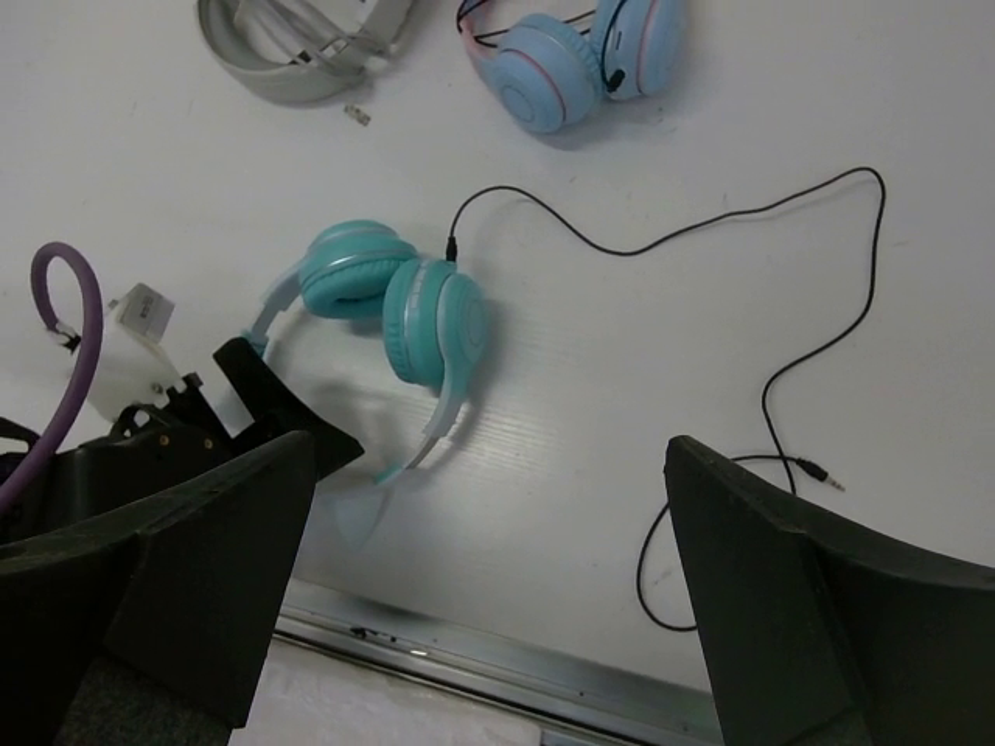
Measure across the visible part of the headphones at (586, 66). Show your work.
True size ≈ 15.1 cm
Edge pixels: (474, 66), (673, 66)
Size in the image = 673 - 474 = 199 px
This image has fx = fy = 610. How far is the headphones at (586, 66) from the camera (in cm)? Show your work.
Distance = focal length × true size / size in the image = 610 × 15.1 / 199 = 46.3 cm
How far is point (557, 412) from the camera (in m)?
0.440
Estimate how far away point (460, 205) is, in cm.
49.2
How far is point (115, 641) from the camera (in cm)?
7.6
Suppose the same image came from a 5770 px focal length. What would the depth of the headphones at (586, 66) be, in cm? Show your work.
Distance = focal length × true size / size in the image = 5770 × 15.1 / 199 = 437.8 cm
